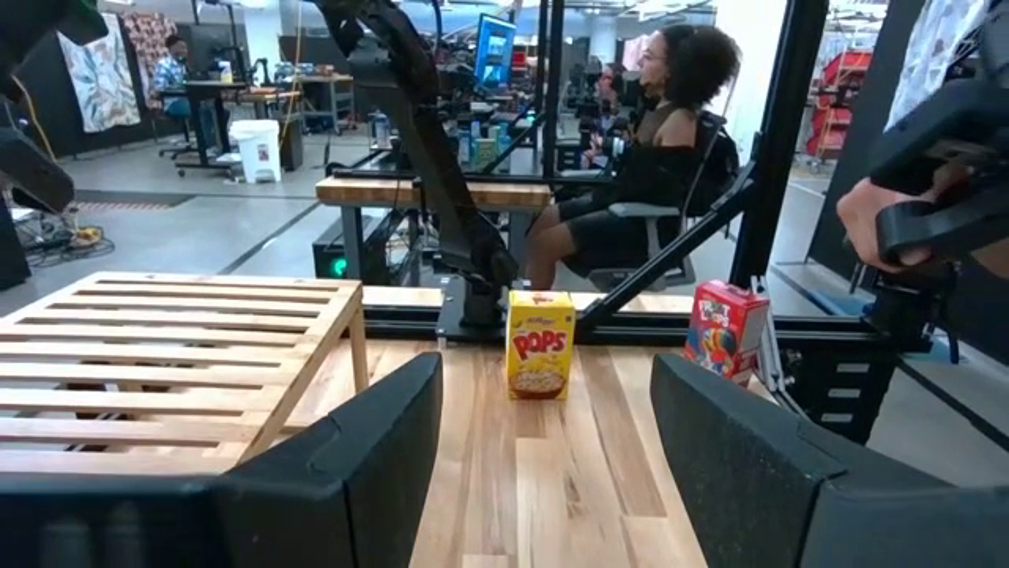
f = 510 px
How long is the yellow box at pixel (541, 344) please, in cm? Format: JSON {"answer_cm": 12.5}
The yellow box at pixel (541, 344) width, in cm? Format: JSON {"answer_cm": 7.5}
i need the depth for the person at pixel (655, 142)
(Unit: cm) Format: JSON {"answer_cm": 175.7}
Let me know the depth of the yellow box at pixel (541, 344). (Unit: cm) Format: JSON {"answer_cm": 57.6}
